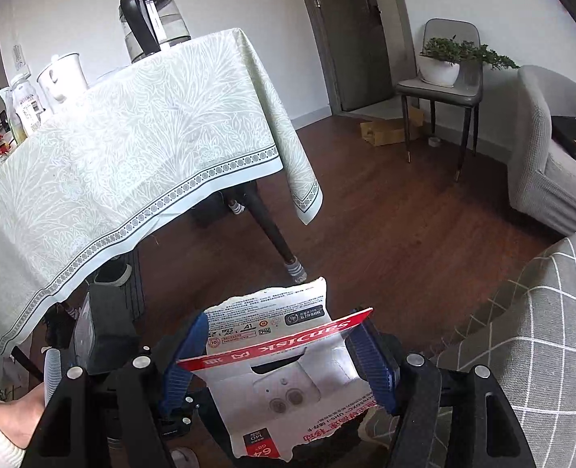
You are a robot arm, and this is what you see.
depth at the chair located at (x=441, y=89): 83.0 cm
the pale green cloth located at (x=136, y=154) camera distance: 33.0 cm
camera range to the spot at (x=240, y=435): 8.8 cm
measured depth of the spot at (x=400, y=49): 182.1 cm
nearer to lens (the spot at (x=394, y=282) / the spot at (x=78, y=141)): the spot at (x=78, y=141)
the pale green cloth located at (x=136, y=154) distance from the chair located at (x=441, y=89): 118.6 cm
